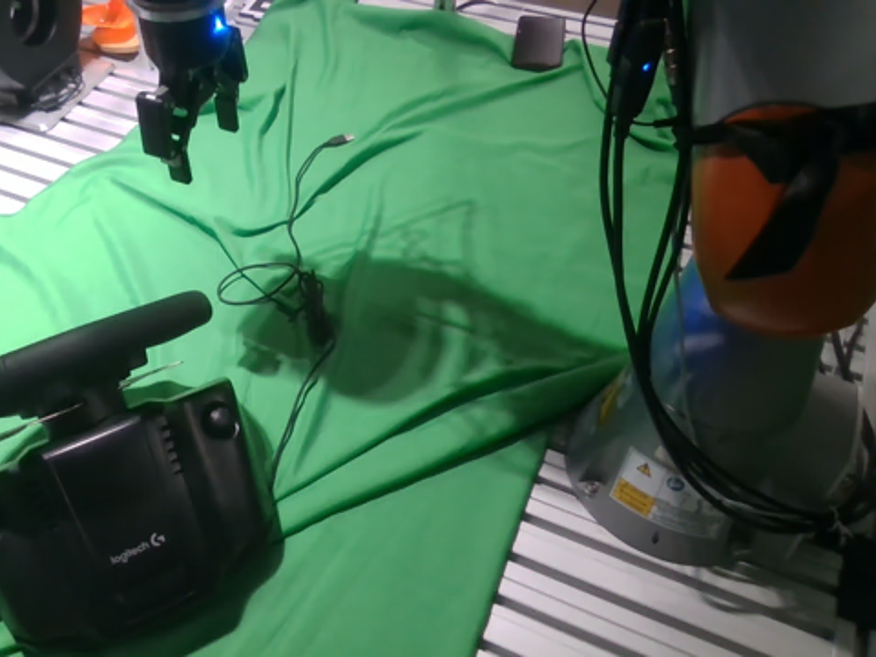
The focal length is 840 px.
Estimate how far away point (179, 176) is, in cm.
79.6
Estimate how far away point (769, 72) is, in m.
0.464
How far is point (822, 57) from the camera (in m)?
0.449
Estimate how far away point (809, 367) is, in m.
0.539
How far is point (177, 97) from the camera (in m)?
0.748
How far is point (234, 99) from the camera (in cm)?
83.9
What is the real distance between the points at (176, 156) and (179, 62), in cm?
8.8
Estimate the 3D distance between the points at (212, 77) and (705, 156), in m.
0.448
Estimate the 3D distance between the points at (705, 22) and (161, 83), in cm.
44.8
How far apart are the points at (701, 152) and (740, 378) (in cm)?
22.9
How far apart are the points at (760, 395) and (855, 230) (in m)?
0.211
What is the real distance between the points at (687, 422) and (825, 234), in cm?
23.7
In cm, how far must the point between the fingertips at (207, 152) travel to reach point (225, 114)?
4.6
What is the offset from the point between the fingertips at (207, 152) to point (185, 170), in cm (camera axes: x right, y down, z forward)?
-1.5, 2.6, -4.3
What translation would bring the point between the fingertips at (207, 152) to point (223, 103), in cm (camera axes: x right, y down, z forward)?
1.6, -5.0, 0.2
